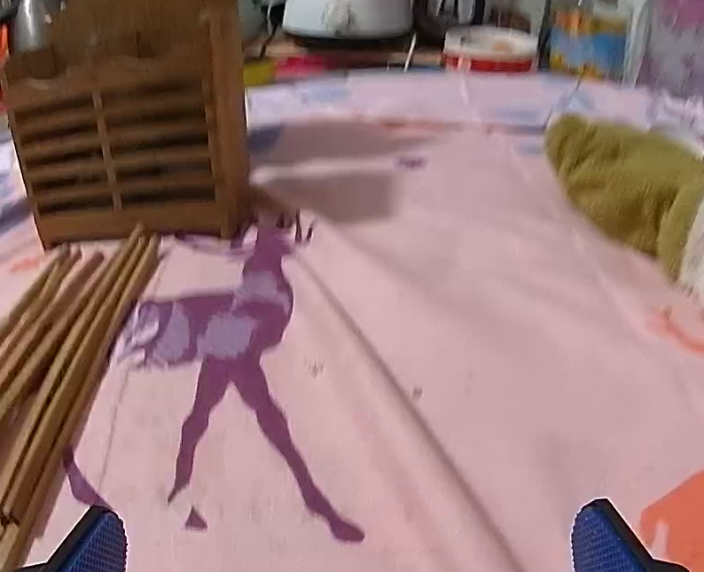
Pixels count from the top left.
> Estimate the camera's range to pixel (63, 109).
The camera is 11.4 inches from pixel (63, 109).
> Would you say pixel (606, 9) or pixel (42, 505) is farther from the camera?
Pixel (606, 9), by depth.
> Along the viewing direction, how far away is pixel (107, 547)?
3.7 inches from the camera.
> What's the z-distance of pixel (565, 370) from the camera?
It's roughly 8.3 inches from the lens.
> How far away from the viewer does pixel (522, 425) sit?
Estimated at 7.4 inches.
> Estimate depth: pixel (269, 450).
That's 7.3 inches.
